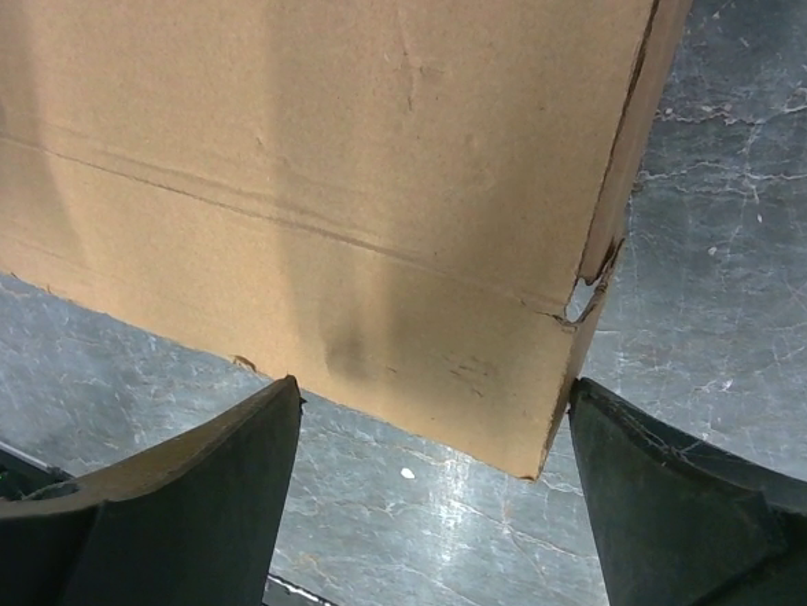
From where this photo was taken, how far away is the cardboard seen at x=358, y=198?
A) 12.8 cm
B) 7.0 cm
A
teleop check: sideways distance from claw to the cardboard seen at x=358, y=198, in cm?
1.7 cm left.
